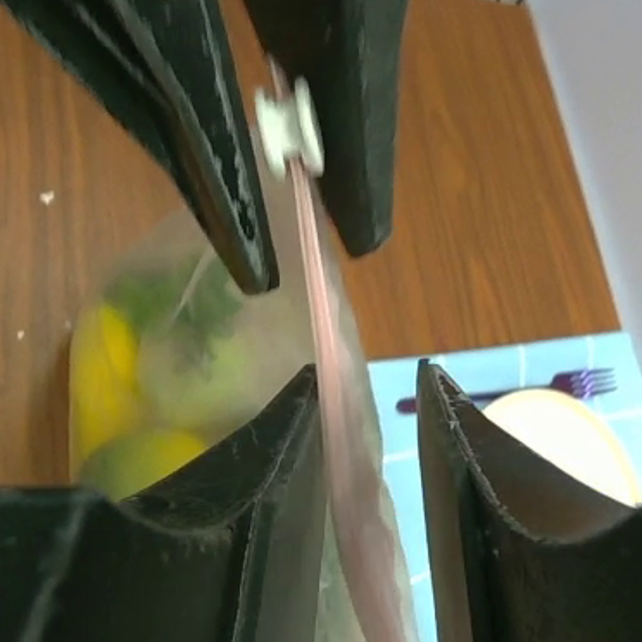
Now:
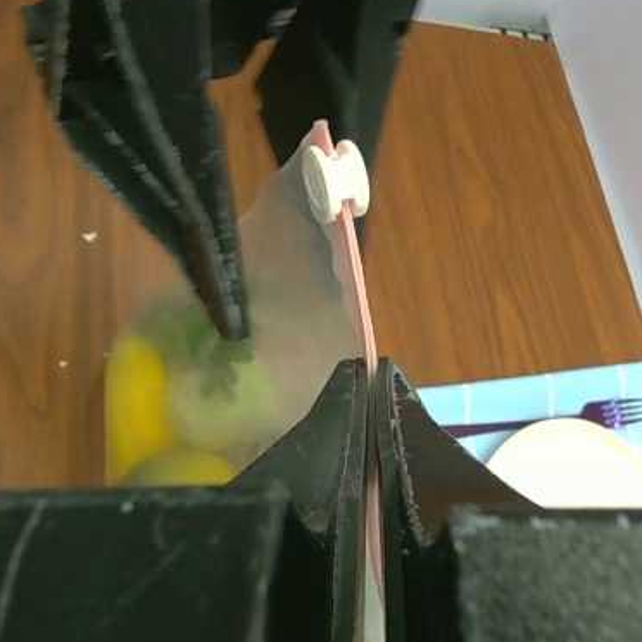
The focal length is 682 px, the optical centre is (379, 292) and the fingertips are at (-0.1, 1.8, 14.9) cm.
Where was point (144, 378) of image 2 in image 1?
[112, 351]
